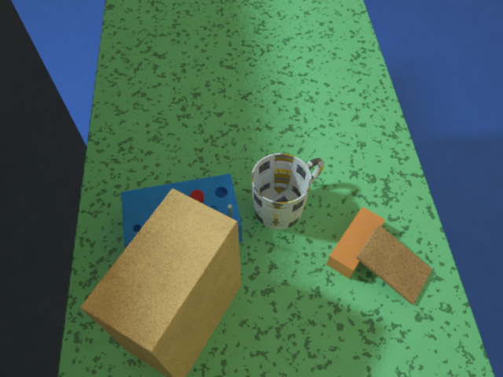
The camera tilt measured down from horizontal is 58°.
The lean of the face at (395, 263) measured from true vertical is 70°.
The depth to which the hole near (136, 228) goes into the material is 1.1 centimetres.
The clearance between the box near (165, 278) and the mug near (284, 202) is 9.0 centimetres.
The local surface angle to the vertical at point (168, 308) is 90°.
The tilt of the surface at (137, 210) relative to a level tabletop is 0°.
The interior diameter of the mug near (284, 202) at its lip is 7.6 centimetres.
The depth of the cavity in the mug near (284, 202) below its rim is 7.7 centimetres.
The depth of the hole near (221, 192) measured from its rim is 1.4 centimetres.
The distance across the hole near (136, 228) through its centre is 1.1 centimetres.
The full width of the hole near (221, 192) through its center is 1.8 centimetres.
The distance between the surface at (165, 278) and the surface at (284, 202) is 21.3 centimetres.
